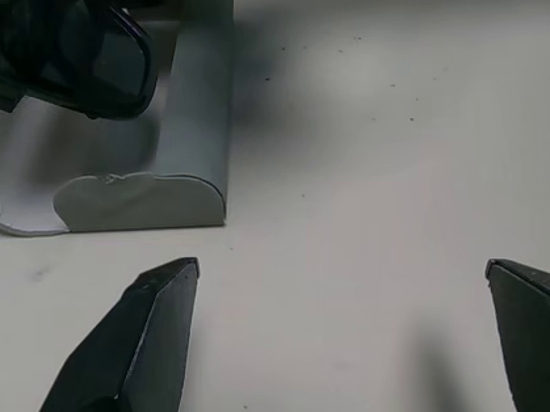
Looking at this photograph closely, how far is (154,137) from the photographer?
8.70 inches

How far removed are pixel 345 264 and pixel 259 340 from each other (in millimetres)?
40

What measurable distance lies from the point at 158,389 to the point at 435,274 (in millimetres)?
106

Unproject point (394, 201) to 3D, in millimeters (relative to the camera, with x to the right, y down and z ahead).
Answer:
(45, -2, 191)

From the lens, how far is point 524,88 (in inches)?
9.35

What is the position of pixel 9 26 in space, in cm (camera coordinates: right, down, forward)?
(-8.0, -5.4, 16.6)

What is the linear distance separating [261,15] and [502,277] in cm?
22.5

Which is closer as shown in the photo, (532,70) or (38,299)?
(38,299)

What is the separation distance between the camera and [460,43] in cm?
26.5

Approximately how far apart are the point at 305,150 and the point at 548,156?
0.322 feet

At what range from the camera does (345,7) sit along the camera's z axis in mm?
297

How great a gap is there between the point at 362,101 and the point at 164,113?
9.0 cm

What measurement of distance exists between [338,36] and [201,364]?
19.1 cm

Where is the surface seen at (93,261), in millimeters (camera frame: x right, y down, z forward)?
(-61, 19, 179)

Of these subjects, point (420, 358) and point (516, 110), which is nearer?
point (420, 358)

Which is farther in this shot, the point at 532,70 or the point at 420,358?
the point at 532,70

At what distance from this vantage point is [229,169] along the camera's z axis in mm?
208

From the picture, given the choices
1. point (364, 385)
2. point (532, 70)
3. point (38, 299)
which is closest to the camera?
point (364, 385)

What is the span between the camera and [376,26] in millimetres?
281

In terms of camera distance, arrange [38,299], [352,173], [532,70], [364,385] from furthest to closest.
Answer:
[532,70], [352,173], [38,299], [364,385]

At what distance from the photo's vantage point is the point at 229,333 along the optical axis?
157 millimetres

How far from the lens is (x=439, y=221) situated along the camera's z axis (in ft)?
0.60

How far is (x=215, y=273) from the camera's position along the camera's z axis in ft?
0.57
